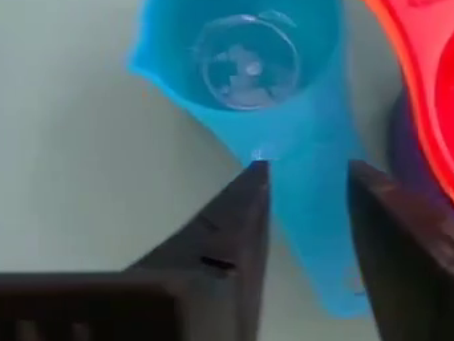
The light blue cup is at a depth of 7 inches.
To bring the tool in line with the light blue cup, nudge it left.
